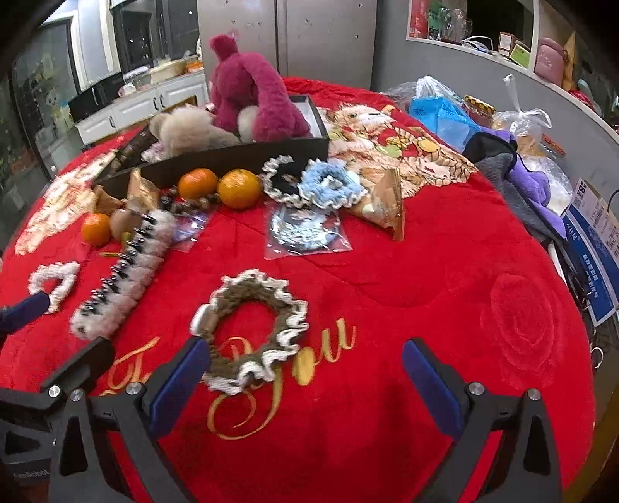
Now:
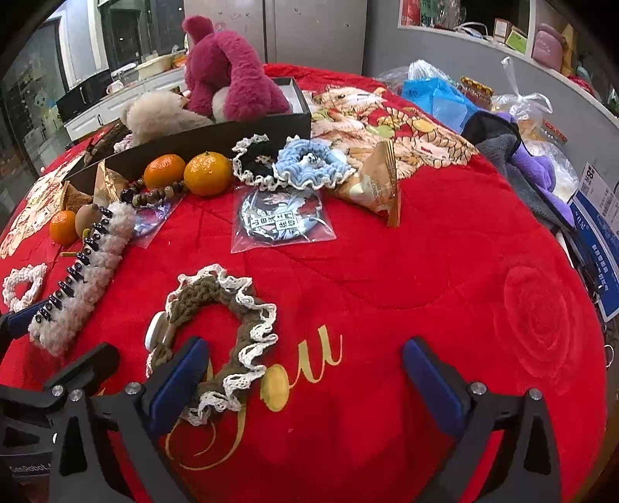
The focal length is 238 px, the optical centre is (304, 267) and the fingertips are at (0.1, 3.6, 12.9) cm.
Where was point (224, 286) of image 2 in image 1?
[265, 286]
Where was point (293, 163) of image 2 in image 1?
[316, 185]
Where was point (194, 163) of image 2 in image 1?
[228, 179]
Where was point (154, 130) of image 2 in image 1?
[187, 145]
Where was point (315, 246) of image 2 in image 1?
[334, 255]
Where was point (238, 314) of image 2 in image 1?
[276, 308]
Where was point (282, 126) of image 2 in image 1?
[304, 148]
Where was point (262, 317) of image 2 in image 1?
[293, 311]
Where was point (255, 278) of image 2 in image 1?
[289, 280]
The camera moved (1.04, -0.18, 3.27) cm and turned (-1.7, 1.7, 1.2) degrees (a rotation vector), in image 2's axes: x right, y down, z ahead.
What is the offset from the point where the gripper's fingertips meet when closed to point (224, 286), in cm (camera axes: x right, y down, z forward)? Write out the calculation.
Same point in image 1: (265, 286)
Lens distortion: too large to triangulate
Depth ≈ 11.0 cm
Right of the camera ≈ -3.9 cm
Down from the camera ≈ 0.9 cm
Offset = (right, down, depth) - fingertips = (-3.9, 0.9, 11.0) - (0.1, 3.6, 12.9) = (-4.0, -2.7, -1.9) cm
Would closing now pinch that exact spot? no
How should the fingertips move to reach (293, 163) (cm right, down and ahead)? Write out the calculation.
Same point in image 1: (316, 185)
Lens distortion: too large to triangulate
Depth ≈ 15.5 cm
Right of the camera ≈ -0.8 cm
Down from the camera ≈ -7.2 cm
Offset = (right, down, depth) - fingertips = (-0.8, -7.2, 15.5) - (0.1, 3.6, 12.9) = (-0.9, -10.8, 2.6) cm
Would closing now pinch that exact spot? no
